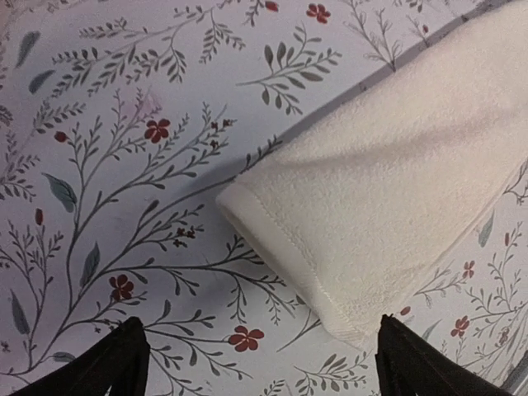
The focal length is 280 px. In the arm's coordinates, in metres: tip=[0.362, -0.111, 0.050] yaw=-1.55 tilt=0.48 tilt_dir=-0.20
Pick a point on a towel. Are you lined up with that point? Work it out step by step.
Towel: at (355, 212)
Spot straight below the gripper: (251, 292)
Error right in the image ≈ 0.055 m
Error up in the image ≈ 0.043 m
Image right, in the arm's axes = (cos(yaw), sin(yaw)) = (cos(-1.55), sin(-1.55)) = (0.021, -1.000)
Image up, in the arm's axes = (-sin(yaw), cos(yaw)) = (1.000, 0.021)
Move = error right · image right + error up · image up = 0.055 · (0.021, -1.000) + 0.043 · (1.000, 0.021) = (0.044, -0.054) m
New position = tip + move = (0.362, -0.111) + (0.044, -0.054) = (0.406, -0.165) m
Distance to move = √(0.044² + (-0.054)²) = 0.070 m
Lined up (within 0.02 m)? 0.070 ≥ 0.02, so no
